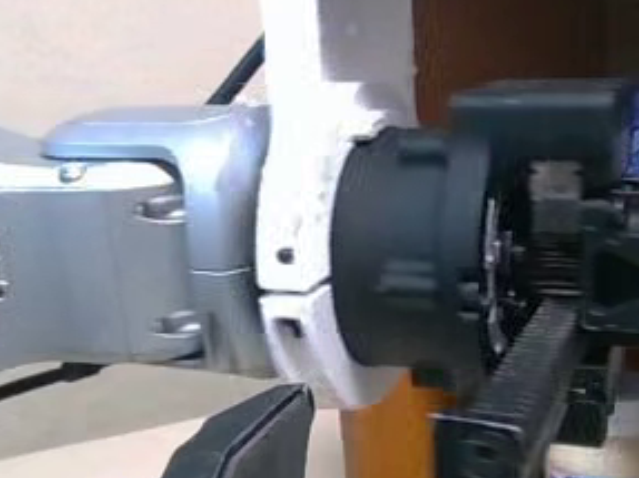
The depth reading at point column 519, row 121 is 143 mm.
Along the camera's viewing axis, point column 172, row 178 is 163 mm out.
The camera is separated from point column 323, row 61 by 146 mm.
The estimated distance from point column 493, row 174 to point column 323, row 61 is 33 mm.
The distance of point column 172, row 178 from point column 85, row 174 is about 18 mm.
